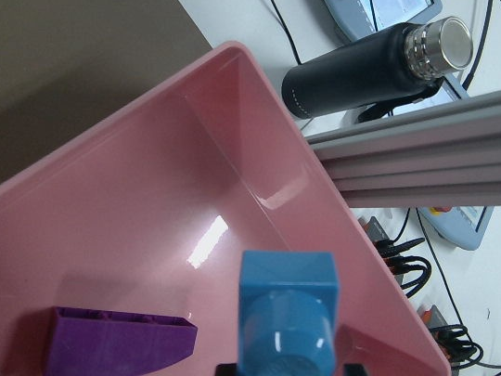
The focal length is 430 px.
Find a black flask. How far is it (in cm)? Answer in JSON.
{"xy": [372, 83], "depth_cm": 43.2}
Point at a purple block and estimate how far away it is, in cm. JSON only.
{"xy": [122, 339], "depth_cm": 28.6}
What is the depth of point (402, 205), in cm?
30.7
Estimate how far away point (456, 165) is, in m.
0.249
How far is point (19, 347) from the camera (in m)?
0.281
